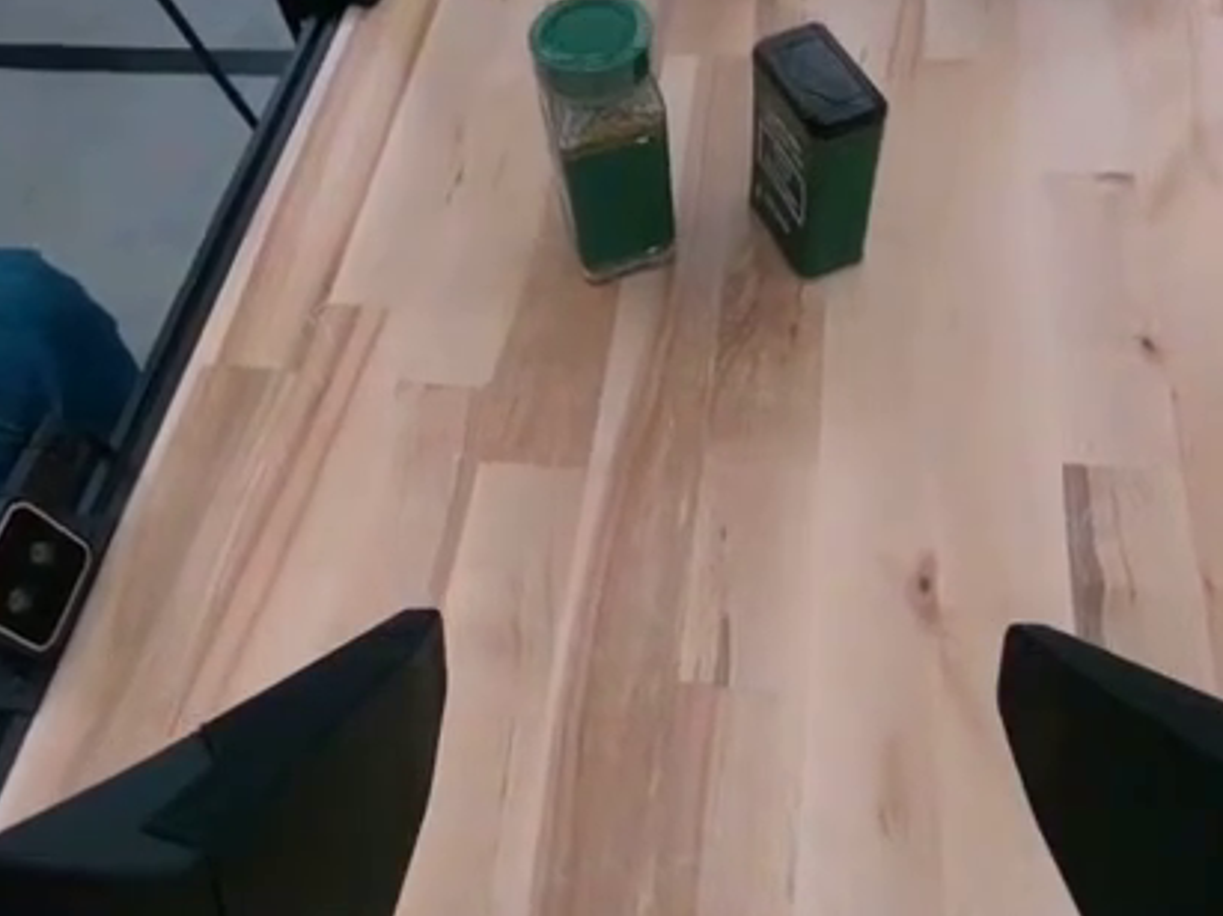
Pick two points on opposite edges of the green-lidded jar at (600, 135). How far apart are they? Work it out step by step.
Actual span: about 4.4 cm
Endpoints: (552, 144), (666, 123)
Apparent span = sqrt((666 - 552)^2 + (144 - 123)^2) = 116 px
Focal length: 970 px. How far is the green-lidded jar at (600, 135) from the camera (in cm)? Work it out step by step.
Distance = focal length * actual span / apparent span = 970 * 4.4 / 116 = 36.8 cm
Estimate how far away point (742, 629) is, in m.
0.343
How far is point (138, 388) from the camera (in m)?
0.418
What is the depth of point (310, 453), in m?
0.394
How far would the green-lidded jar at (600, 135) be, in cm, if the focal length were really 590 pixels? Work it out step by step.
Distance = focal length * actual span / apparent span = 590 * 4.4 / 116 = 22.4 cm
